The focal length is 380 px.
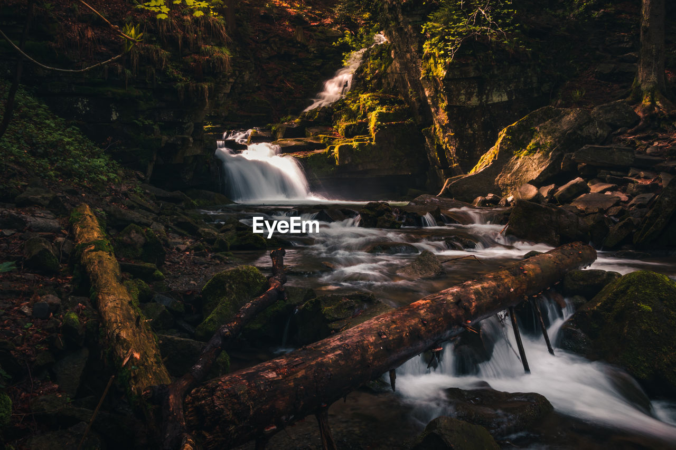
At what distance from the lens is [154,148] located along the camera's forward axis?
1255 centimetres

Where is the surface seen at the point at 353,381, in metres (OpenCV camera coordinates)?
(0.11, 1.18, 2.86)

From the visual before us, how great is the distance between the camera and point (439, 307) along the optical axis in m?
3.78

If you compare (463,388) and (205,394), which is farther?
(463,388)

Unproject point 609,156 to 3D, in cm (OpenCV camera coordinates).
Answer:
(914, -231, 1278)

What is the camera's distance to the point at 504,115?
17094mm

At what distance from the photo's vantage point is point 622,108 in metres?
14.7

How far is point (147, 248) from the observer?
6.55 metres

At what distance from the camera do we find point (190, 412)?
2.36 meters

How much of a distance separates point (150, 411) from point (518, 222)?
32.7 feet

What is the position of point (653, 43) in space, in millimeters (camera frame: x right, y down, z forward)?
(11913, -6858, 14320)

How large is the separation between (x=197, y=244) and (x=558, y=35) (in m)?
19.1

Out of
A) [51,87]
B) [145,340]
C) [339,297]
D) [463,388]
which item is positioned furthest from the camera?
[51,87]

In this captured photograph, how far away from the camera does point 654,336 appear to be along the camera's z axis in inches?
167

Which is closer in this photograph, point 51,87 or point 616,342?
point 616,342

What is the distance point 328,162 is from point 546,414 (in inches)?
671

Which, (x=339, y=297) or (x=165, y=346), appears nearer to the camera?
(x=165, y=346)

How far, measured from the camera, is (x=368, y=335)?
123 inches

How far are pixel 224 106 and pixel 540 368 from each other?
69.6ft

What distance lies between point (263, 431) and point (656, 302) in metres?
4.70

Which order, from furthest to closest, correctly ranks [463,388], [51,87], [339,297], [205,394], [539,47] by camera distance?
[539,47], [51,87], [339,297], [463,388], [205,394]

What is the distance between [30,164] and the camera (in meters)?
7.73

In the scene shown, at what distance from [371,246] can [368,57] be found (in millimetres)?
17895
